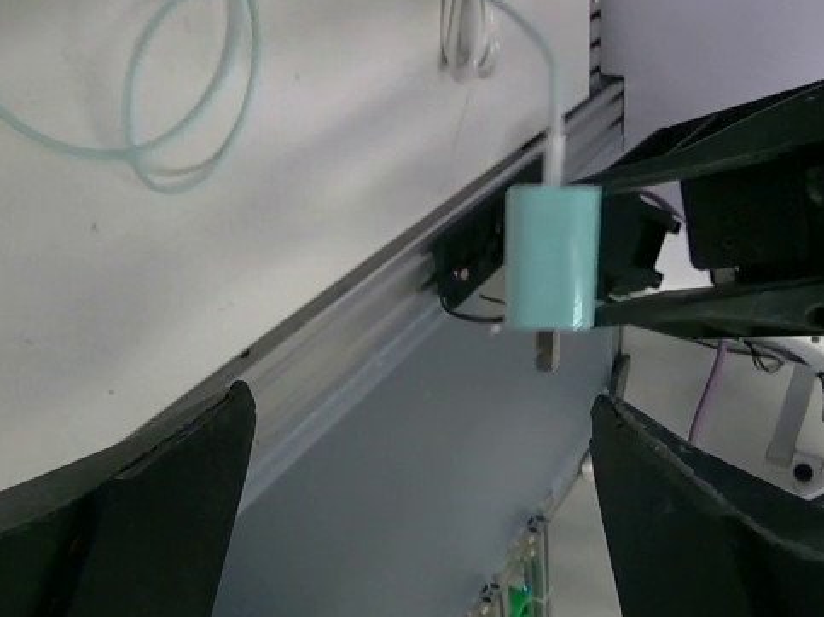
By how much should the gripper move forward to bring its tips level with the teal charger block seen at (550, 237)? (Unit: m)
Approx. 0.062m
From the wrist camera view, is the teal charger block seen at (550, 237) on the gripper's left side? Reply YES or NO.
NO
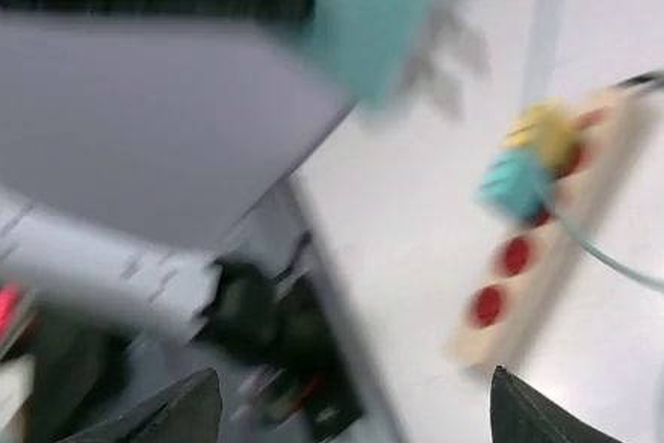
By how much should the gripper move forward to bring its tips level with the teal plug seen at (515, 188)? (Unit: m)
Approx. 0.273m
From the wrist camera view, is the teal plug seen at (515, 188) on the gripper's left side? Reply YES or NO.
NO
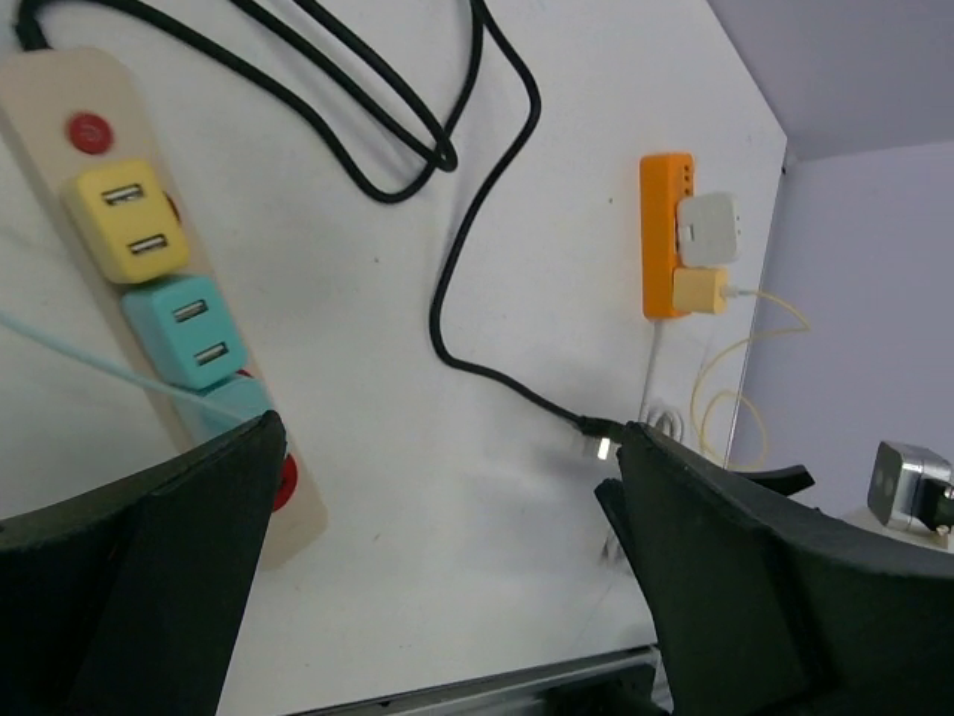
By how much should the gripper move forward to bring its tips level with the beige power strip seen at (48, 85)? (Unit: m)
Approx. 0.133m
From the wrist camera view, is the yellow adapter seen at (117, 202) on the gripper's left side? Reply YES or NO.
YES
